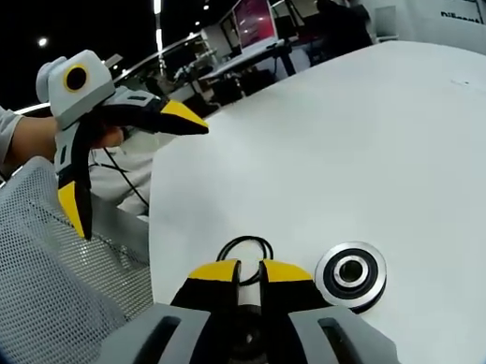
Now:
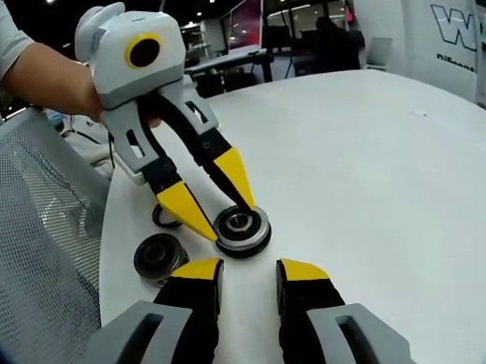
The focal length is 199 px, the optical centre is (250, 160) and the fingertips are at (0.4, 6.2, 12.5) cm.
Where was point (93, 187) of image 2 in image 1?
[128, 234]
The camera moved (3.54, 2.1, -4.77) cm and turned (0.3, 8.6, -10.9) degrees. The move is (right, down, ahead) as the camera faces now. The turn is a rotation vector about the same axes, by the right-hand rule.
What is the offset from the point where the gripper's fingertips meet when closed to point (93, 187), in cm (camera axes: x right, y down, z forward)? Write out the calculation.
In image 1: (128, 234)
Lens distortion: too large to triangulate
Depth ≈ 22.8 cm
Right of the camera ≈ -23.6 cm
Down from the camera ≈ 4.1 cm
Offset = (right, down, depth) - fingertips = (-23.6, 4.1, 22.8) - (0.4, 6.2, 12.5) = (-24.0, -2.1, 10.3) cm
If I closed now, would that point be between the fingertips? no
